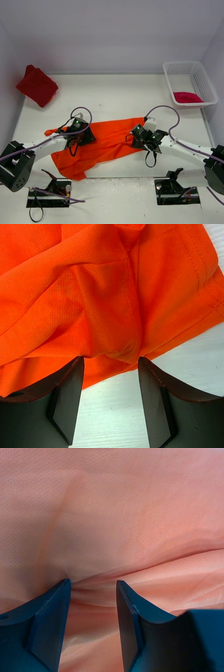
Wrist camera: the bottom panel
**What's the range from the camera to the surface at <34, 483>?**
106 millimetres.

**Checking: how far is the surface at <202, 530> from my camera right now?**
197 millimetres.

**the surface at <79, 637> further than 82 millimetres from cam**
Yes.

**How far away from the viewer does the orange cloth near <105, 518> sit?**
137 millimetres.

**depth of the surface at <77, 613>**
159 millimetres.

